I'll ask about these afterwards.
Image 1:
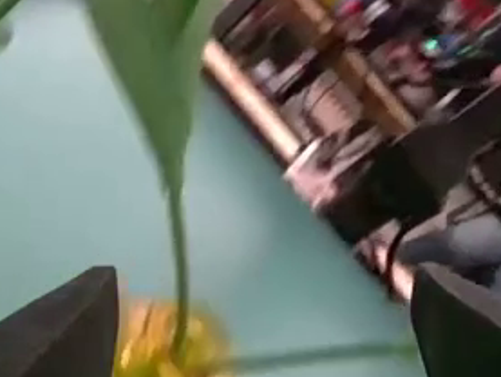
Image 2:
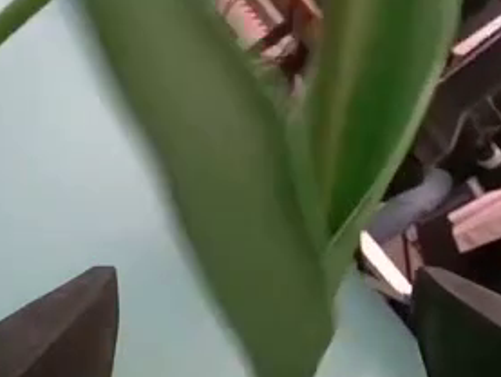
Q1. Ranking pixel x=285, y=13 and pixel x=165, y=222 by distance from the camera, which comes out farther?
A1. pixel x=285, y=13

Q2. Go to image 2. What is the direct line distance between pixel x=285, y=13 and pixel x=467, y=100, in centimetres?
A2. 107.1

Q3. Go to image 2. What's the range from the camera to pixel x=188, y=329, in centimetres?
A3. 35.5

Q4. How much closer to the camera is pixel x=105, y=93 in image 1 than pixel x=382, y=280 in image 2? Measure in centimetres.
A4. 11.7

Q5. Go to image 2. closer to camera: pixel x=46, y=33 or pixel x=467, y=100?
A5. pixel x=46, y=33

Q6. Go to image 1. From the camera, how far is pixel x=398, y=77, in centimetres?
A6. 175.7

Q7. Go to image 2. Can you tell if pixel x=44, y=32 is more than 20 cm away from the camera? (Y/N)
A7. Y

